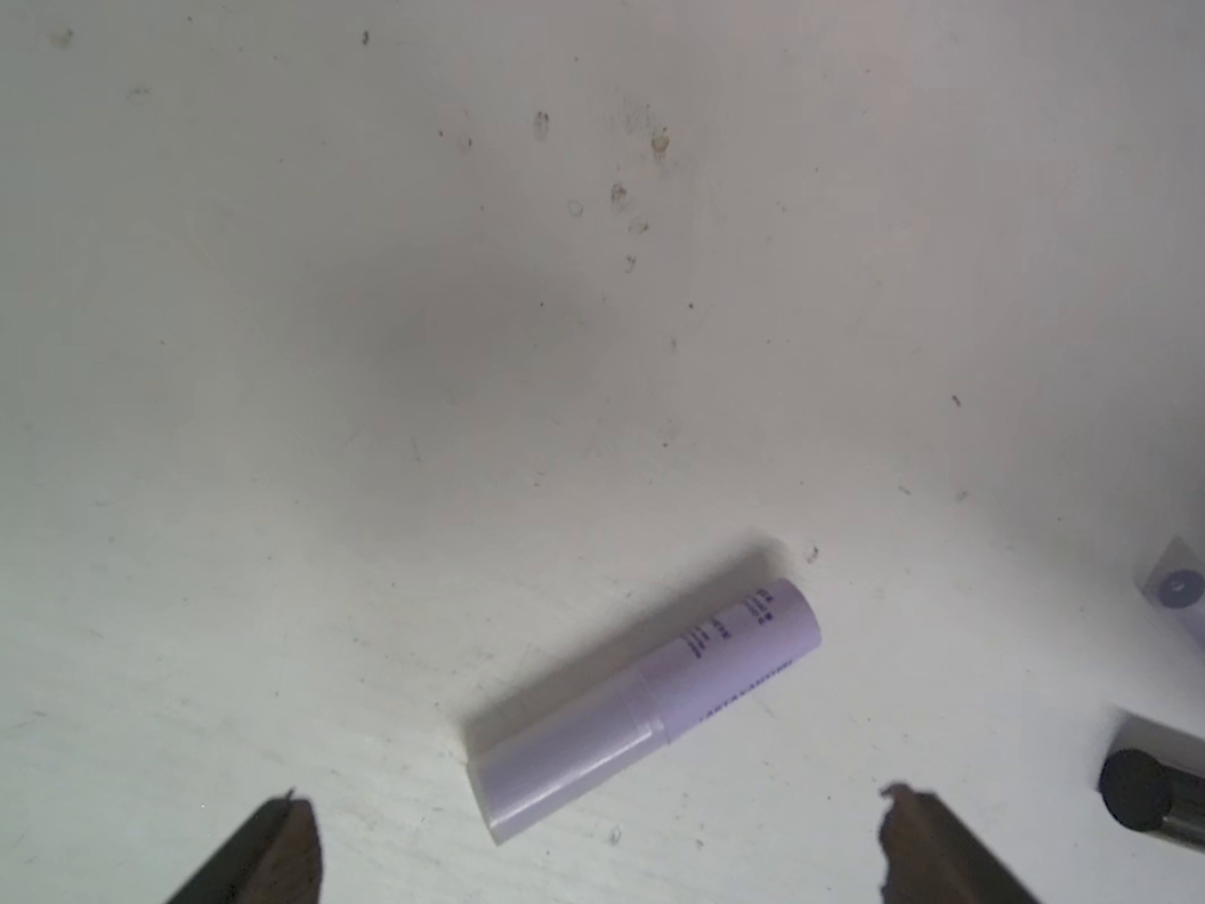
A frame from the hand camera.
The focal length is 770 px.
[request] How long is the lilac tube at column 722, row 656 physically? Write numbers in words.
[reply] eighty millimetres
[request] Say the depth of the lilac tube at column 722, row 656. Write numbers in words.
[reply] one hundred sixty-six millimetres
